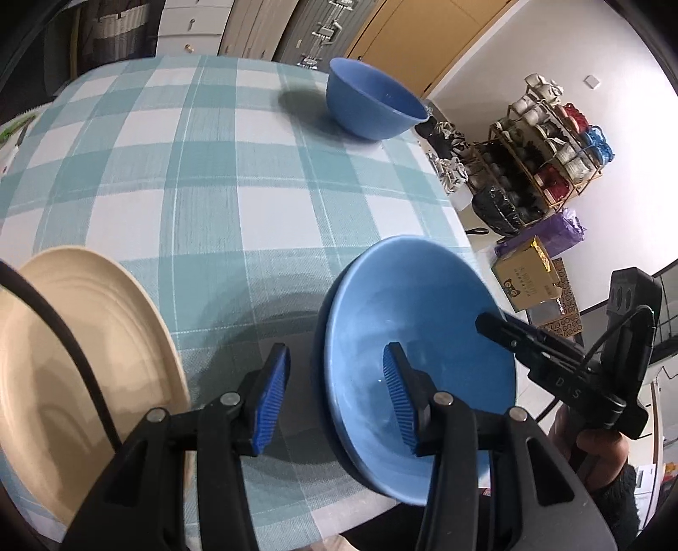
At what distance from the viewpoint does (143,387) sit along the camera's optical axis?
121mm

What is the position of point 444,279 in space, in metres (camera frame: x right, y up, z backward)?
(0.082, 0.002, -0.186)

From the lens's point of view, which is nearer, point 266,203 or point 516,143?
point 266,203

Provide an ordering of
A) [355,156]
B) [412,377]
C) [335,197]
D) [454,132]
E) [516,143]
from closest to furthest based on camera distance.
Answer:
1. [412,377]
2. [335,197]
3. [355,156]
4. [516,143]
5. [454,132]

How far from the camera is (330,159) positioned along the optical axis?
0.304 m

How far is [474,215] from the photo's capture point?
102.3cm

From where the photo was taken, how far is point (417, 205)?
1.136 ft

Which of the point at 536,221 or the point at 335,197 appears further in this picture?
the point at 536,221

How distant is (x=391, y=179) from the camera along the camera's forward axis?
0.343m

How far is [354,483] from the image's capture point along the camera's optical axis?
0.170m

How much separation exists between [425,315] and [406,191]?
0.218m

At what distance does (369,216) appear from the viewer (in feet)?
0.958

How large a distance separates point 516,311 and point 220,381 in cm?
153.8

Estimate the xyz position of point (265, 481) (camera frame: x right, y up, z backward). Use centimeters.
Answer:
(-5.3, -14.7, -14.5)

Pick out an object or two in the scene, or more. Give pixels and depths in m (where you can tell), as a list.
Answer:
- shallow blue bowl [424,305]: 0.196 m
- cream plate [85,339]
- deeper blue bowl [375,100]
- tabletop [237,178]: 0.234 m

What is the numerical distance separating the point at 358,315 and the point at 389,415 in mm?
79

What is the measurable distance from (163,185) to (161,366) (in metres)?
0.169

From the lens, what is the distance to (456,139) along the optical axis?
1556 mm
